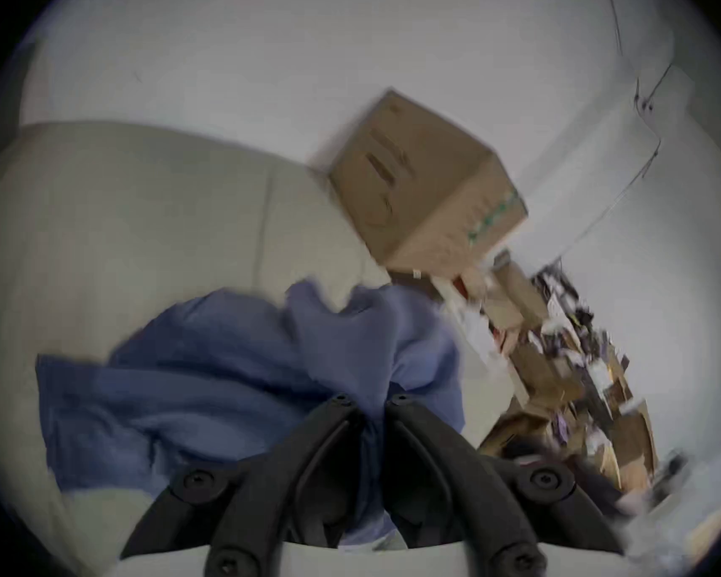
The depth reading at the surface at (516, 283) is 131 cm.
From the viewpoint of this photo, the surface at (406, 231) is 66 cm away.
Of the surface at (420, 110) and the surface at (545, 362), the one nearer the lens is the surface at (420, 110).
